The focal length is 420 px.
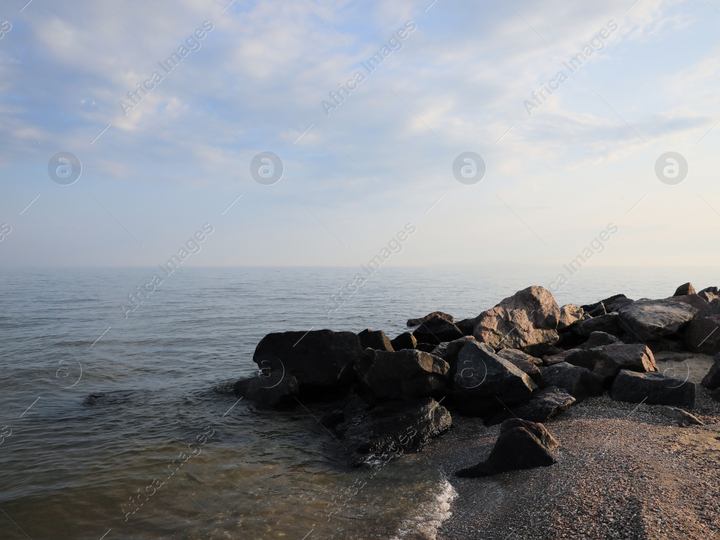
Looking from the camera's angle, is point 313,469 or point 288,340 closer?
point 313,469

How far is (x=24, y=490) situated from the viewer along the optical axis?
670cm

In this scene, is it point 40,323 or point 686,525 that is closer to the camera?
point 686,525

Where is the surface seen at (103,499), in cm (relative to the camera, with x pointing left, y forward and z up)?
(385, 635, -346)

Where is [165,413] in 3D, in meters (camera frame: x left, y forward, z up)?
(4.66, 10.09, -3.45)

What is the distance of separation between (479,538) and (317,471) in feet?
10.4

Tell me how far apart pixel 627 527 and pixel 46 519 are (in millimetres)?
7373

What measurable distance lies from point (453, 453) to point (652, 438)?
121 inches

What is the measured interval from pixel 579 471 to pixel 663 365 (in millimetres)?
6232

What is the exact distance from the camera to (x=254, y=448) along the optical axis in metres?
8.06

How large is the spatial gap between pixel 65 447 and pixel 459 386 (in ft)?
26.3

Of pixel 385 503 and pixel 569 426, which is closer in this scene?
pixel 385 503

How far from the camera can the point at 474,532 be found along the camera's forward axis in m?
4.90

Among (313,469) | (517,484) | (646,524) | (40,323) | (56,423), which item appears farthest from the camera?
(40,323)

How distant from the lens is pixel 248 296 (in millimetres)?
36830

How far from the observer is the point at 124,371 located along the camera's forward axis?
13781mm

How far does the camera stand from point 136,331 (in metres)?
20.8

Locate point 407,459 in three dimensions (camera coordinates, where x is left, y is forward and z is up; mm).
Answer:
(-832, 7327, -3352)

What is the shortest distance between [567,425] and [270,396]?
6.66m

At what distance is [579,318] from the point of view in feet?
47.0

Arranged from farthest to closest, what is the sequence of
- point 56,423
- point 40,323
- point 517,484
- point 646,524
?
1. point 40,323
2. point 56,423
3. point 517,484
4. point 646,524

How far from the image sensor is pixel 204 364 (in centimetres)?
1447

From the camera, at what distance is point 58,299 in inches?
1339
